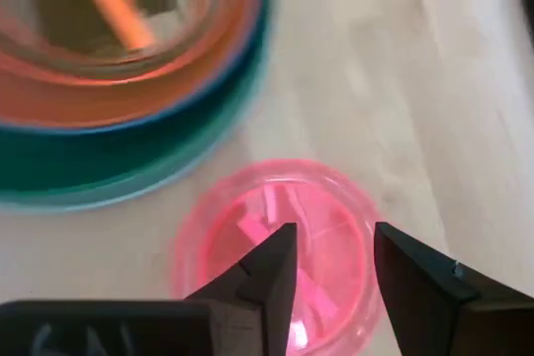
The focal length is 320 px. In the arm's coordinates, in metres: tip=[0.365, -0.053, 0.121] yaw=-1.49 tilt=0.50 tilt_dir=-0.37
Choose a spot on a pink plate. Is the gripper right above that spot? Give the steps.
Pink plate: at (241, 237)
Going straight down, the gripper lands at: (275, 221)
Offset right in the image: about -0.025 m
Offset up in the image: about -0.011 m
Image right, in the arm's axes = (cos(yaw), sin(yaw)) = (cos(-1.49), sin(-1.49)) = (0.081, -0.997)
Image up, in the arm's axes = (-sin(yaw), cos(yaw)) = (0.997, 0.081)
Move = offset right * image right + offset up * image up = -0.025 * (0.081, -0.997) + (-0.011) * (0.997, 0.081) = (-0.013, 0.024) m
New position = tip + move = (0.365, -0.053) + (-0.013, 0.024) = (0.352, -0.029) m
Length of the move = sqrt((-0.013)^2 + 0.024^2) = 0.027 m
Lined up (within 0.02 m)? 0.027 >= 0.02, so no
